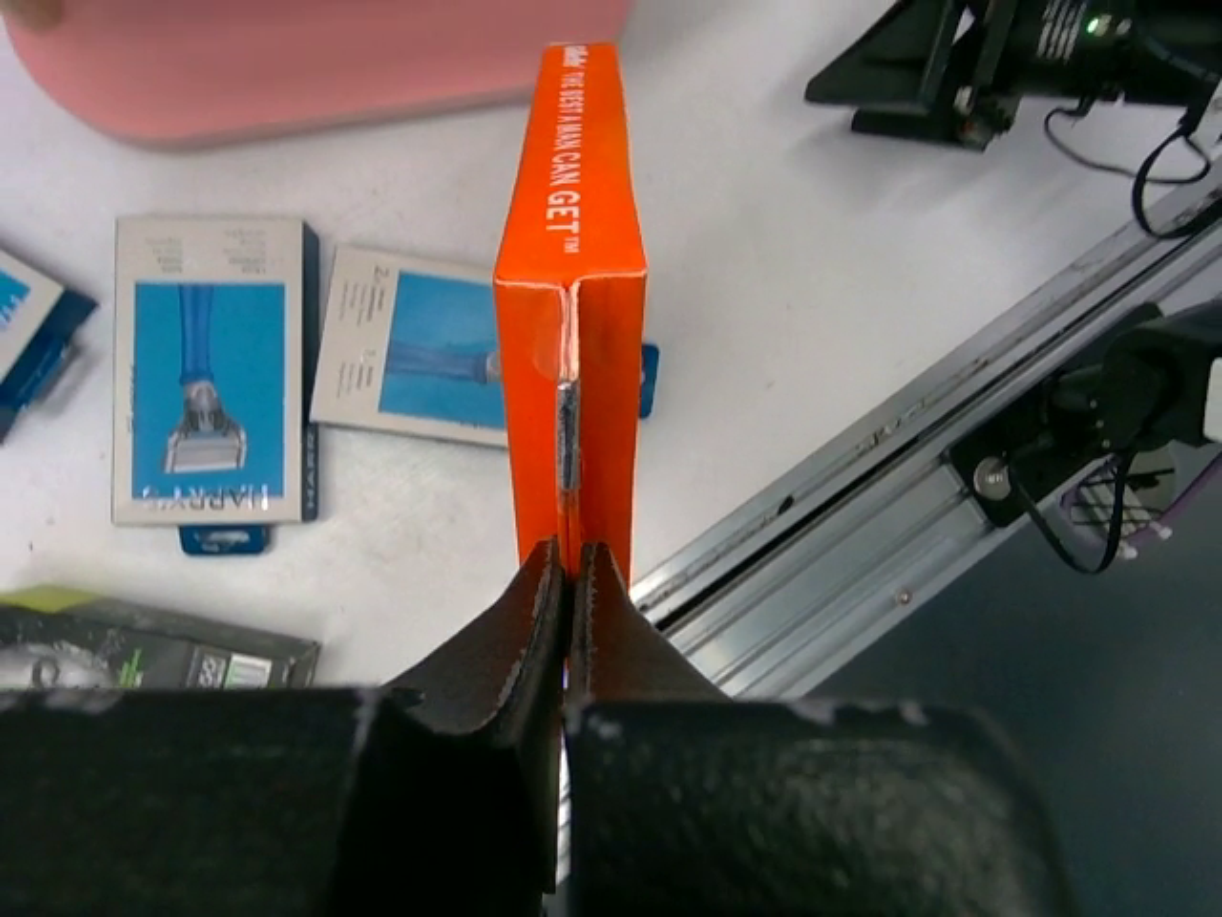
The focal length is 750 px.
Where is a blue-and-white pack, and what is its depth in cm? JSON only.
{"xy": [409, 363], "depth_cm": 46.5}
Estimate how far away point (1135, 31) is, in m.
0.361
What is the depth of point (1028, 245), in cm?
54.0
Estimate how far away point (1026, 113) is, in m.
0.543
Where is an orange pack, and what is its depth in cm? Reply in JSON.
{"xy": [569, 266], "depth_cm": 11.1}
